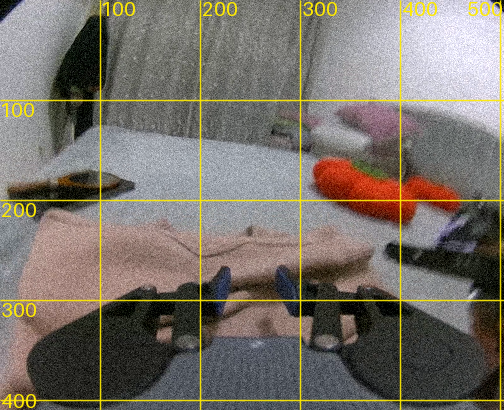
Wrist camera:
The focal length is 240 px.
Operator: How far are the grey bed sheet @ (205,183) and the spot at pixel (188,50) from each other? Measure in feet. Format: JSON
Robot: {"estimate_ft": 6.4}
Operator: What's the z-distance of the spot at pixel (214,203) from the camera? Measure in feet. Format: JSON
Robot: {"estimate_ft": 1.6}
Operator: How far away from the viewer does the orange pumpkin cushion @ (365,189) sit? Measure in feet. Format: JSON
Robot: {"estimate_ft": 2.0}
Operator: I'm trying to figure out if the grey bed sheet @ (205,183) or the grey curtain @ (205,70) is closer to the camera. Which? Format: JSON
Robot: {"estimate": "grey bed sheet"}
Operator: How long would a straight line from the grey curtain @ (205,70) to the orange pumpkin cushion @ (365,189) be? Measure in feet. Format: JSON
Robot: {"estimate_ft": 6.6}
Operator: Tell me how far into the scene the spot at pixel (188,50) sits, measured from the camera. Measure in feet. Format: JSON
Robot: {"estimate_ft": 5.7}
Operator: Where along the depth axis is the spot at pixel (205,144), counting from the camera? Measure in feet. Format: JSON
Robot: {"estimate_ft": 3.8}
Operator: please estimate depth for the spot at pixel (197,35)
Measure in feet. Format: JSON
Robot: {"estimate_ft": 5.6}
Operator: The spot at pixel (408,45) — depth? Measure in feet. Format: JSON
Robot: {"estimate_ft": 4.4}
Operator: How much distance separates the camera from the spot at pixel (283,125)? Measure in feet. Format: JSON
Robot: {"estimate_ft": 7.6}
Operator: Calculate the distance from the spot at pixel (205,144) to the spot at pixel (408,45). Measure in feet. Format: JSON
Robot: {"estimate_ft": 6.6}
